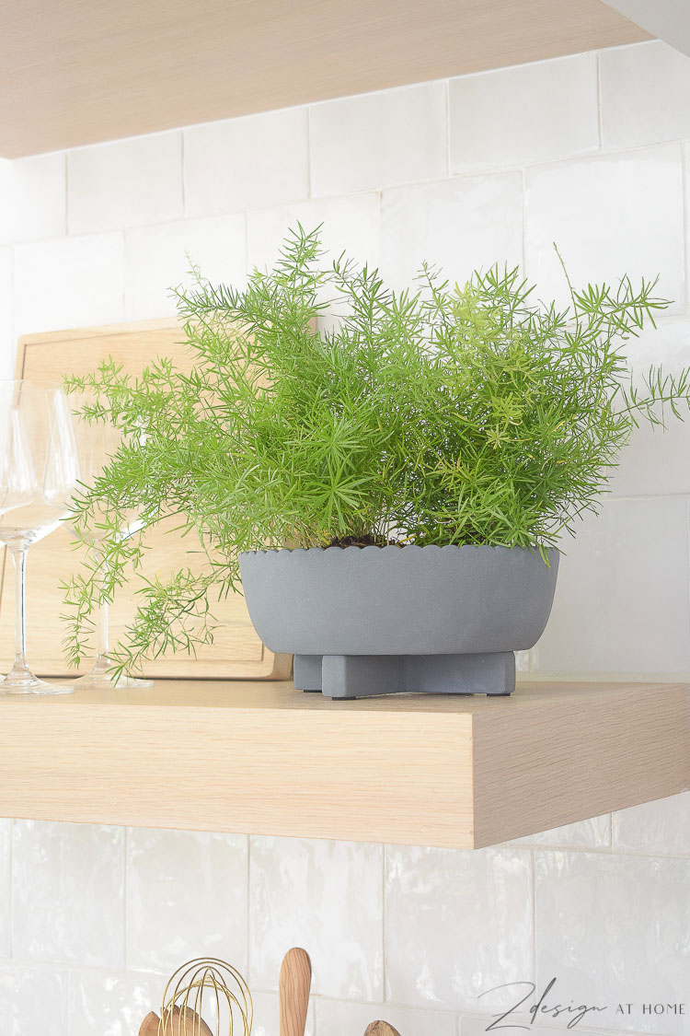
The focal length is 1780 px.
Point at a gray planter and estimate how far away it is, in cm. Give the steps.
Pixel: (401, 614)
Opposite edges: (249, 614), (547, 618)
Size in the image = √((547 − 249)² + (618 − 614)²) = 298 px
True size ≈ 21.9 cm
Depth = focal length × true size ÷ size in the image = 1780 × 21.9 ÷ 298 = 130.8 cm
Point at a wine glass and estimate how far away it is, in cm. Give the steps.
Pixel: (91, 467)
Opposite edges: (87, 395), (109, 687)
Size in the image = √((109 − 87)² + (687 − 395)²) = 293 px
True size ≈ 24.6 cm
Depth = focal length × true size ÷ size in the image = 1780 × 24.6 ÷ 293 = 149.4 cm
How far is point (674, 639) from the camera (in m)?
1.554
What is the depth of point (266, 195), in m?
1.773
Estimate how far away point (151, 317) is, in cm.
183.1
